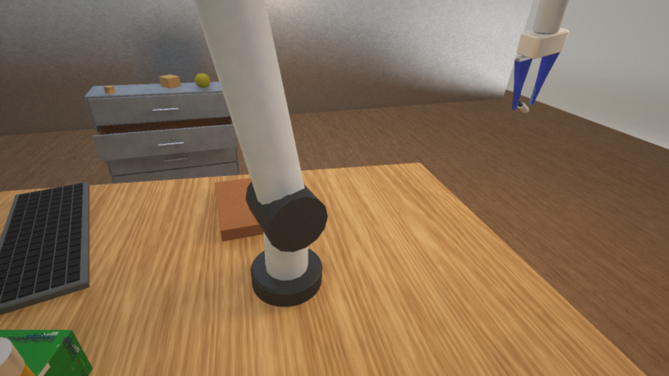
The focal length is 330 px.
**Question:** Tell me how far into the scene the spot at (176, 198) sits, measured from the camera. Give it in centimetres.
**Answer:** 74.9 cm

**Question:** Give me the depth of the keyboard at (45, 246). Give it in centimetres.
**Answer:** 56.9 cm

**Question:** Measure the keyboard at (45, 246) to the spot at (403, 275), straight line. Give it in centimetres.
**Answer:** 62.4 cm

